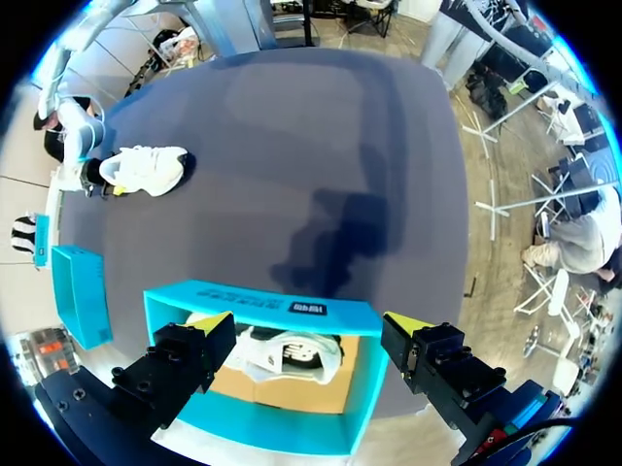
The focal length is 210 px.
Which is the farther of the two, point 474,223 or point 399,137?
point 474,223

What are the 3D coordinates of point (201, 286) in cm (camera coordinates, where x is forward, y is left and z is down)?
(33.8, 20.0, 9.1)

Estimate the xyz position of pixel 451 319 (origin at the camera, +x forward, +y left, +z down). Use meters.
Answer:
(0.351, -0.316, 0.183)

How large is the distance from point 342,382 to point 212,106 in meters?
0.71

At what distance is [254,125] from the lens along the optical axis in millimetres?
387

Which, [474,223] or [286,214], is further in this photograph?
[474,223]

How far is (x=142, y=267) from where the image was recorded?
39.1 centimetres

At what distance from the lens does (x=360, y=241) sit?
0.37 metres

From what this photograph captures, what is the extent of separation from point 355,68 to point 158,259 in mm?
674

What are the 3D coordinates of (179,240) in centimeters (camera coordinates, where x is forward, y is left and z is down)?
(38.7, 28.5, 0.5)

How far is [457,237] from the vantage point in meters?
0.36

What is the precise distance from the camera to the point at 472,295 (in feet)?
3.56

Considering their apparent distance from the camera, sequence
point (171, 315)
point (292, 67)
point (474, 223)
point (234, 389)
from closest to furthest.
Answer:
point (171, 315)
point (234, 389)
point (292, 67)
point (474, 223)

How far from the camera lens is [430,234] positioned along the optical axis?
1.186 ft

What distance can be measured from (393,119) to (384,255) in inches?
11.71

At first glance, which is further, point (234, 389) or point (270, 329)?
point (234, 389)

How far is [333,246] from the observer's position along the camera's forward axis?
14.57 inches

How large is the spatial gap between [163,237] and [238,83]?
1.390 feet

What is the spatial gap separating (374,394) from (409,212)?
1.072ft

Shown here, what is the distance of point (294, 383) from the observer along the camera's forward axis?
35.6 cm

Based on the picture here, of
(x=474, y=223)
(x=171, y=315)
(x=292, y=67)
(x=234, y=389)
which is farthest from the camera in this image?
(x=474, y=223)

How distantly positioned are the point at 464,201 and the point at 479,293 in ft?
4.13

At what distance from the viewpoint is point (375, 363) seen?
0.24m
